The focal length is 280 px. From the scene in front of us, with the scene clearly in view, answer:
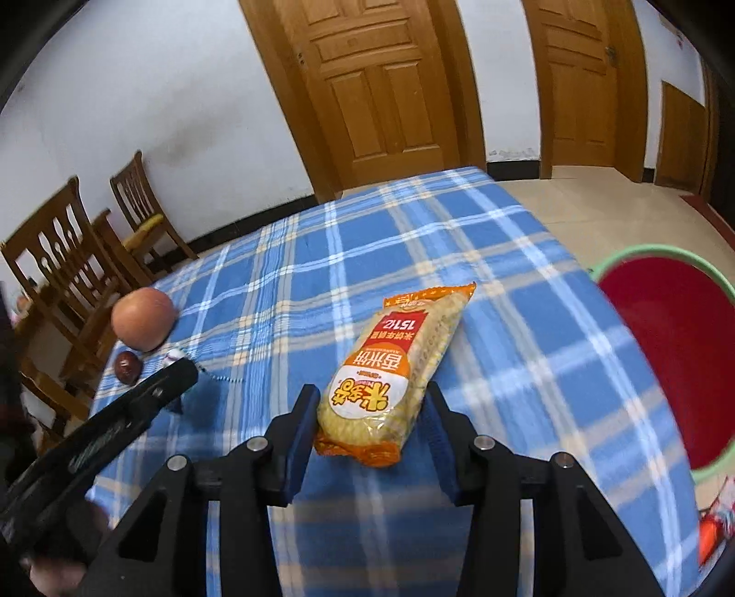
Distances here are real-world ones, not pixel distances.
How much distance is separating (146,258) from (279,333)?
2.16m

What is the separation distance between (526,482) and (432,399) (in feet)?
0.16

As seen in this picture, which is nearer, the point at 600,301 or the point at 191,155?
the point at 600,301

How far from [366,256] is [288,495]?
20.0 cm

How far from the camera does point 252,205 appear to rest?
1.53 meters

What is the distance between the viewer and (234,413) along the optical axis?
169 mm

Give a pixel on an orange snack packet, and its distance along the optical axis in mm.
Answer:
[391,367], 111 mm

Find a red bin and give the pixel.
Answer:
(665, 348)

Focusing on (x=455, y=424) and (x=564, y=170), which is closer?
(x=455, y=424)

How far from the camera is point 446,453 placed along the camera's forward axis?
75 millimetres

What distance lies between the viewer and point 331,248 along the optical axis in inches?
10.17

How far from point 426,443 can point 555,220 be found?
135.3 centimetres

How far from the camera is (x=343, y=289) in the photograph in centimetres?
21.6

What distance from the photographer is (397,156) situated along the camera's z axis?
4.936ft

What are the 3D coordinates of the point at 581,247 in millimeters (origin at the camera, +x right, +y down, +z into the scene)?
(892, -299, 904)

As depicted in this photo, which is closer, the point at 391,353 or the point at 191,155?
the point at 391,353

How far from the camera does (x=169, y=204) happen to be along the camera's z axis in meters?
1.42

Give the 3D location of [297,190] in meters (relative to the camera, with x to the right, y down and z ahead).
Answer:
(-0.407, -0.744, 1.475)

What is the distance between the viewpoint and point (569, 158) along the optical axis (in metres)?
1.33
